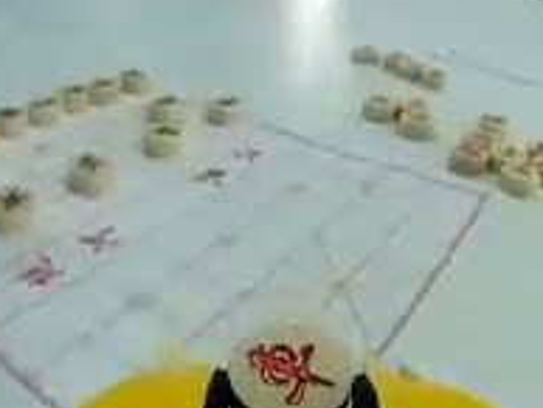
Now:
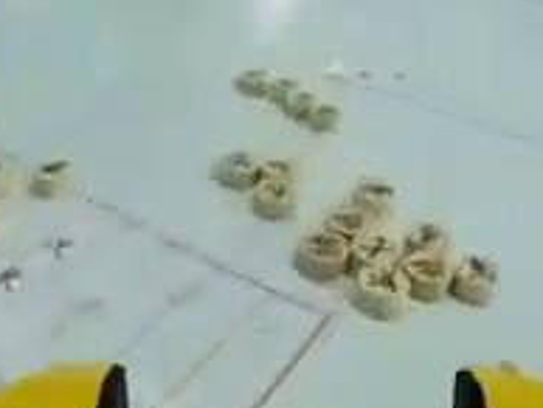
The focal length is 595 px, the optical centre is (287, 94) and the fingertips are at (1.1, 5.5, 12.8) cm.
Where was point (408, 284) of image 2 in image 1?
[538, 175]
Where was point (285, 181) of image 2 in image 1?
[423, 112]
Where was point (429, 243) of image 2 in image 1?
out of view
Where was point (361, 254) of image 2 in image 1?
[499, 156]
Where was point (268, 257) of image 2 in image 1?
[424, 162]
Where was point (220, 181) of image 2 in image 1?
[365, 116]
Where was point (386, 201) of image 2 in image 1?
[505, 127]
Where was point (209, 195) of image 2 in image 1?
[360, 125]
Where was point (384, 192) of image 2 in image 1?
[501, 122]
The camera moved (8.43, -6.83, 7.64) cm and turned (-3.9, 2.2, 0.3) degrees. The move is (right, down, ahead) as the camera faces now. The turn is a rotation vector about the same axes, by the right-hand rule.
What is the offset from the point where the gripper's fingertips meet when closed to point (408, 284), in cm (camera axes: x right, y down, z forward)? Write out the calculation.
Same point in image 1: (538, 175)
Lens distortion: large, but it has little effect on this depth
Corrected for the turn = (538, 175) rotated by (3.9, -2.2, -0.3) degrees = (510, 132)
Disparity in y = 132 − 284 = -152 px
Pixels from centre = 132 − 94 = 38 px
Depth = (focal length × move down − pixels from centre × move ahead) / disparity = (595 × (-6.83) − 38 × 7.64) / (-152) = (-4063.85 − 290.32) / (-152) = -4354.17 / (-152) = 28.6 cm
Right of the camera ≈ 6.1 cm
Down from the camera ≈ 9.6 cm
Offset = (right, down, depth) − fingertips = (6.1, 9.6, 28.6) − (1.1, 5.5, 12.8) = (5.0, 4.1, 15.8) cm
Is that point where the fingertips would close? no
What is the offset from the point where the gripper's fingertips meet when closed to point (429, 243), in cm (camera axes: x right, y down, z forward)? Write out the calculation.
Same point in image 1: out of view, so can't triangulate
Estimated depth ≈ 30.8 cm
Right of the camera ≈ 7.6 cm
Down from the camera ≈ 8.0 cm
Offset = (right, down, depth) − fingertips = (7.6, 8.0, 30.8) − (1.1, 5.5, 12.8) = (6.5, 2.5, 18.0) cm
Is that point where the fingertips would close? no
